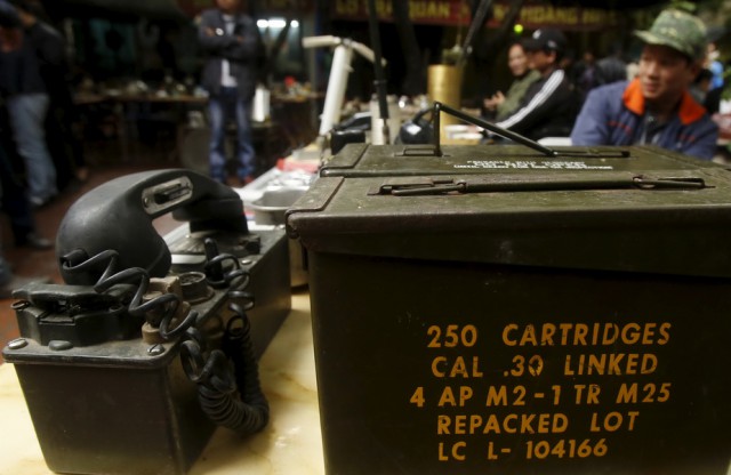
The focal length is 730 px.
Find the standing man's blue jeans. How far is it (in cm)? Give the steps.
Pixel: (33, 144)
Opposite edges: (23, 94), (43, 202)
Apparent span = sqrt((43 - 23)**2 + (202 - 94)**2) = 110 px
Actual span ~ 71.0 cm
Distance from the camera = focal length * actual span / apparent span = 730 * 71.0 / 110 = 471.2 cm
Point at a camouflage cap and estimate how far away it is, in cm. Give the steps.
Pixel: (677, 33)
Opposite edges: (636, 31), (706, 40)
Apparent span = sqrt((706 - 636)**2 + (40 - 31)**2) = 71 px
Actual span ~ 23.0 cm
Distance from the camera = focal length * actual span / apparent span = 730 * 23.0 / 71 = 236.5 cm
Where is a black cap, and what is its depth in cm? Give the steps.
Pixel: (546, 41)
Opposite edges: (523, 42), (565, 39)
Apparent span = sqrt((565 - 523)**2 + (42 - 39)**2) = 42 px
Actual span ~ 24.3 cm
Distance from the camera = focal length * actual span / apparent span = 730 * 24.3 / 42 = 422.4 cm
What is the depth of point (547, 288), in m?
1.218
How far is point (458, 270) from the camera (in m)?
1.211
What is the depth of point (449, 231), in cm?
118.3
